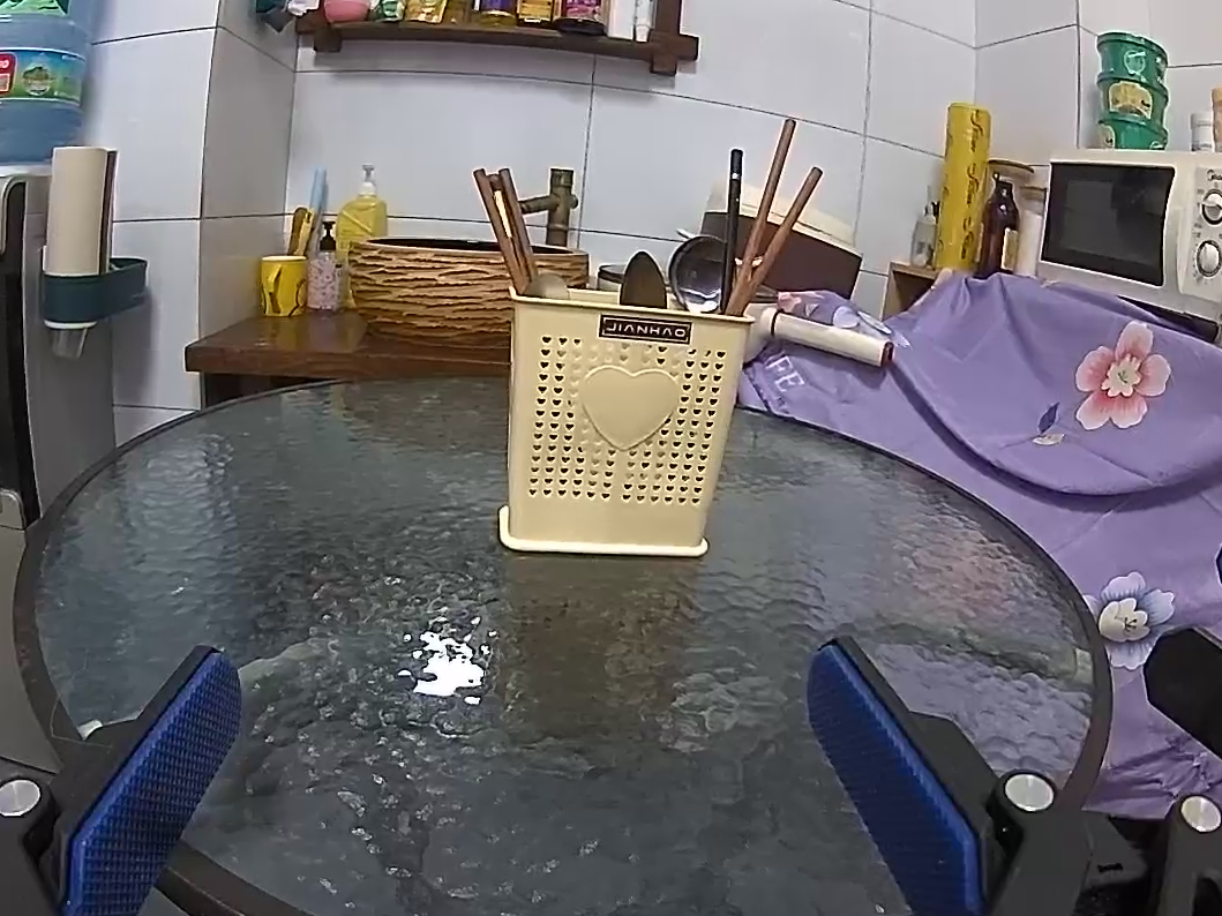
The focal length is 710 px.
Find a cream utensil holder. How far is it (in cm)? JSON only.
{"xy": [620, 399], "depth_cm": 40.5}
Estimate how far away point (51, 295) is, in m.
0.746
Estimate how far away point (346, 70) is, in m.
1.233
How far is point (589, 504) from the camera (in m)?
0.429
